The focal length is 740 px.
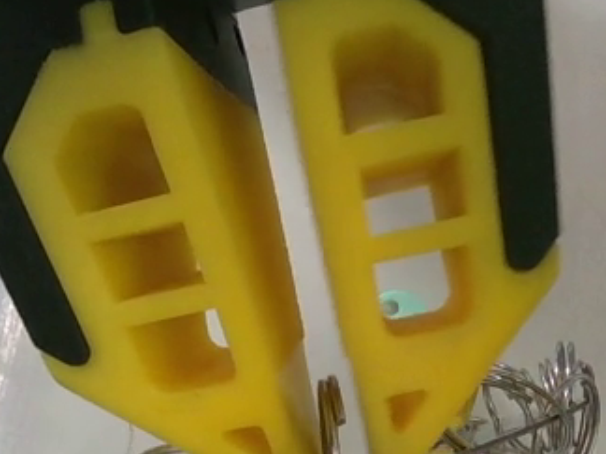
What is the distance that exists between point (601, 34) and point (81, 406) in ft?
0.823

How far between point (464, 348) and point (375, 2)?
39 millimetres

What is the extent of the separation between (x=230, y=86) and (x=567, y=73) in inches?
9.06

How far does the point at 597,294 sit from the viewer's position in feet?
0.873

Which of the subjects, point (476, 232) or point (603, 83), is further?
point (603, 83)

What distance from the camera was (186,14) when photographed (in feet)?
0.288

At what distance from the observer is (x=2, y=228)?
0.261 ft

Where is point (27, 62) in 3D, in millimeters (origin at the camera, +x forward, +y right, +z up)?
(74, -27, 16)

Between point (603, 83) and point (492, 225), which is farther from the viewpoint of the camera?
point (603, 83)

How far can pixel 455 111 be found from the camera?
7.4 cm

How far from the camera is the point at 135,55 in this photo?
73mm

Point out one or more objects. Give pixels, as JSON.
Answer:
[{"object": "split ring", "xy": [331, 417]}]

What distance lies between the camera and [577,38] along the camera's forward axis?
0.305 meters

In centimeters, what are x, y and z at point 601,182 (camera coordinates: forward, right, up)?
(28.3, 11.6, 1.7)

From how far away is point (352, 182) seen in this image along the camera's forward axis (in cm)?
7.7

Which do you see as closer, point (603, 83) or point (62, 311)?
point (62, 311)

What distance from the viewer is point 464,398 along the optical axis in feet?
0.282
